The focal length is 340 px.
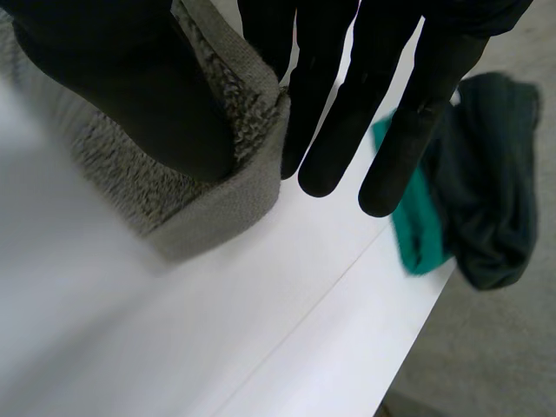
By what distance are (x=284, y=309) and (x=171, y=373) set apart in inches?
3.81

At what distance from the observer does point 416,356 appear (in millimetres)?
1100

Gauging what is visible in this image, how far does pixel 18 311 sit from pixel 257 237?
15.2 centimetres

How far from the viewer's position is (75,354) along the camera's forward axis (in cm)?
17.6

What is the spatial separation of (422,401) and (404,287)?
106.0cm

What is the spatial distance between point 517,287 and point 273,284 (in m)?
0.77

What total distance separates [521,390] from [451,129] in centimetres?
92.8

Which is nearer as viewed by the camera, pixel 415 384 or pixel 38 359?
pixel 38 359

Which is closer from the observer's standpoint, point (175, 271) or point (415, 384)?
point (175, 271)

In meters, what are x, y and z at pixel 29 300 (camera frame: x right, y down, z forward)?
(-0.122, 0.047, 0.168)

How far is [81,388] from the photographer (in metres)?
0.18

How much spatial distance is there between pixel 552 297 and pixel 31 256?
3.066 feet

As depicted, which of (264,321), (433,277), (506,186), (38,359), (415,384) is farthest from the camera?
(415,384)

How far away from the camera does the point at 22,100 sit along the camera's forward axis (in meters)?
0.18

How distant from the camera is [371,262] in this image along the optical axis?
350 millimetres

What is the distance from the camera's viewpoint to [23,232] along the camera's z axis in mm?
171

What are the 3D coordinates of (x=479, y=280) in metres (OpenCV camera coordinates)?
(0.209, 0.076, 0.346)

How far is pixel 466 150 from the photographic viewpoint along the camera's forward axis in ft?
1.10

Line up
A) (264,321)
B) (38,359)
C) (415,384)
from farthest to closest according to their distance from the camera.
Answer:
(415,384)
(264,321)
(38,359)

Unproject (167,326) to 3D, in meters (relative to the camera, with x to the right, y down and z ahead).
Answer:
(-0.066, 0.074, 0.209)

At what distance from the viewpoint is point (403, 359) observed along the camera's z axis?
0.36 metres

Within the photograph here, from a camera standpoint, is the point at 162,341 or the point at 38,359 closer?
the point at 38,359

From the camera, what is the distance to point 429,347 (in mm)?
1042
